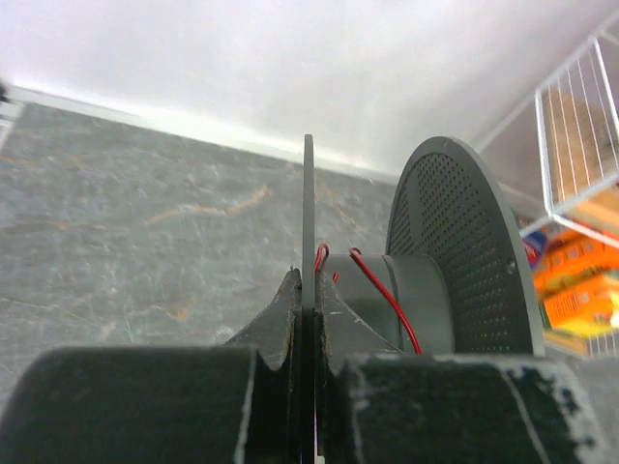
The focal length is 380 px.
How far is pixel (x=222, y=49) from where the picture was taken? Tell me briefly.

Close to 0.476 meters.

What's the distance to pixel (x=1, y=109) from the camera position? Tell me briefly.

Pixel (x=1, y=109) sits about 0.517 meters away.

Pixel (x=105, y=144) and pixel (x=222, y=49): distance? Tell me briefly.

It comes to 0.212 meters.

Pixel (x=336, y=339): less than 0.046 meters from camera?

No.

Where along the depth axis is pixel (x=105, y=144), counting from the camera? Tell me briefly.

It's 0.525 meters away.

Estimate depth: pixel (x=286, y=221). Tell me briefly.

Roughly 0.553 meters from the viewpoint.

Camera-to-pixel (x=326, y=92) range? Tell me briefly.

Estimated at 0.528 meters.

